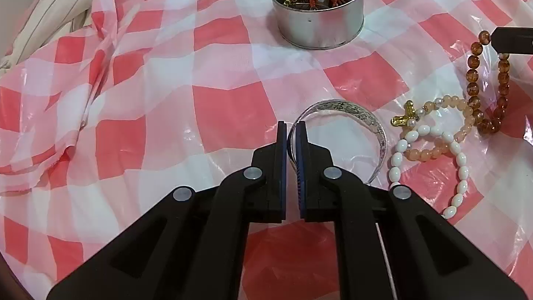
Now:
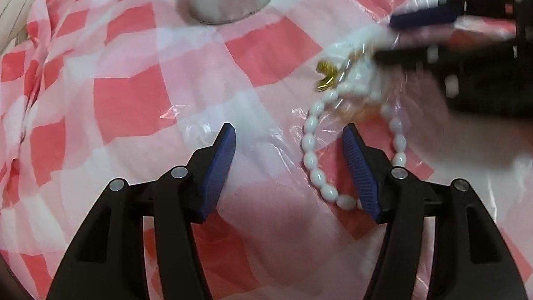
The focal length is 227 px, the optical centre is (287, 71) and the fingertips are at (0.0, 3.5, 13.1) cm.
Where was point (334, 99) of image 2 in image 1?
[418, 134]
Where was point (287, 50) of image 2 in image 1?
[380, 85]
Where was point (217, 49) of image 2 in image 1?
[318, 75]
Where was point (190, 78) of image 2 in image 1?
[294, 100]
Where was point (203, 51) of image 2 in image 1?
[305, 75]
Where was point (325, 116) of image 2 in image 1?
[409, 151]
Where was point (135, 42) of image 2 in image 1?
[231, 55]
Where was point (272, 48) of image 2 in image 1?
[367, 81]
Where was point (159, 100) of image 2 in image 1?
[265, 116]
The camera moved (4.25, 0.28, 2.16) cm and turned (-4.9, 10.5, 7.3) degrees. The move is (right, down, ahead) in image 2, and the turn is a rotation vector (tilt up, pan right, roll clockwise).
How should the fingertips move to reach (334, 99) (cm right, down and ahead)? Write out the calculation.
Same point in image 1: (418, 134)
Lens distortion: too large to triangulate
Depth by eye ≈ 13.2 cm
Right of the camera = (x - centre x) * depth / focal length = (334 - 287) * 13.2 / 227 = 2.7 cm
Down from the camera = (y - centre y) * depth / focal length = (99 - 71) * 13.2 / 227 = 1.6 cm
Offset = (right, down, depth) - fingertips = (2.7, 1.6, 13.2) - (0.0, 3.5, 13.1) = (2.7, -1.9, 0.1) cm
Between the fingers? maybe
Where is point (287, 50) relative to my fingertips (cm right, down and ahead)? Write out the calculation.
Same point in image 1: (380, 85)
Lens distortion: too large to triangulate
Depth by eye ≈ 16.3 cm
Right of the camera = (x - centre x) * depth / focal length = (287 - 287) * 16.3 / 227 = 0.0 cm
Down from the camera = (y - centre y) * depth / focal length = (50 - 71) * 16.3 / 227 = -1.5 cm
Offset = (right, down, depth) - fingertips = (0.0, -1.5, 16.3) - (0.0, 3.5, 13.1) = (0.0, -5.0, 3.2) cm
Between the fingers? no
